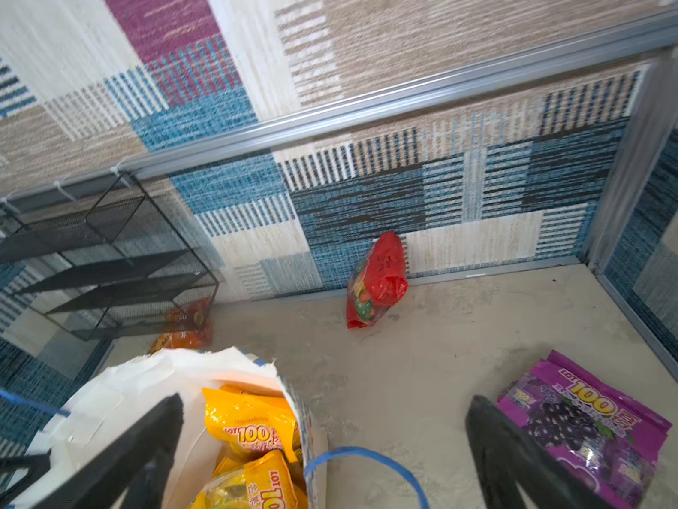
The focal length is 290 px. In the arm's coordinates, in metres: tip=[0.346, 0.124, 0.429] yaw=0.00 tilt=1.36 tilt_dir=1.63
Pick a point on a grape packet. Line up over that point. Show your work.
Grape packet: at (585, 429)
Going straight down, the gripper lands: below the picture
Offset right in the picture ≈ 0.228 m
Offset up in the picture ≈ 0.097 m
Picture right, in the arm's axes = (cos(yaw), sin(yaw)) = (cos(0.00), sin(0.00)) = (1.000, 0.000)
Picture up, in the arm's axes = (-sin(yaw), cos(yaw)) = (0.000, 1.000)
Move = offset right × picture right + offset up × picture up = 0.228 × (1.000, 0.000) + 0.097 × (0.000, 1.000) = (0.228, 0.097) m
New position = tip + move = (0.346, 0.124) + (0.228, 0.097) = (0.574, 0.221) m
Length of the move = √(0.228² + 0.097²) = 0.248 m
Lined up already (within 0.02 m)? 0.248 ≥ 0.02, so no
